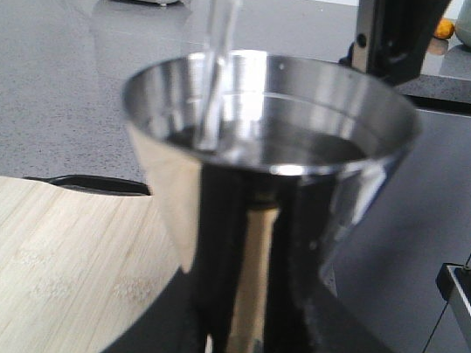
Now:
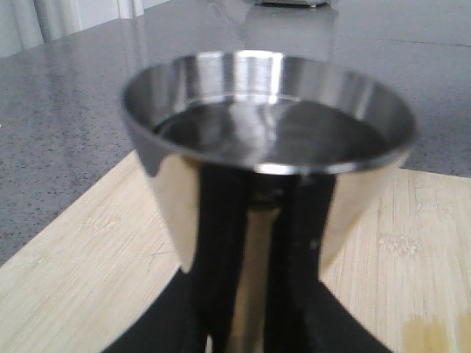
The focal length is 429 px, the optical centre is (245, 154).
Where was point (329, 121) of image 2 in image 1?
moved
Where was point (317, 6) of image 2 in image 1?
[168, 5]
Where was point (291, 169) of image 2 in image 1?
moved
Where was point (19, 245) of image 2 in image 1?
out of view
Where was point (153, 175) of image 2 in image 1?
moved
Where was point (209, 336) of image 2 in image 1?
on the gripper
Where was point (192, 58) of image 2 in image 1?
moved
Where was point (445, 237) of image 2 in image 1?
hidden
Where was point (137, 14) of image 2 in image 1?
out of view
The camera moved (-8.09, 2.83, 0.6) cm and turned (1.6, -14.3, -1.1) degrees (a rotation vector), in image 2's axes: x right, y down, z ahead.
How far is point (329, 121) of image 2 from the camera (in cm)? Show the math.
In image 1: it moved, so can't triangulate
Depth by eye ≈ 11.1 cm
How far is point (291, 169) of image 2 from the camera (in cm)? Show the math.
In image 1: it moved, so can't triangulate
Depth by eye ≈ 5.8 cm
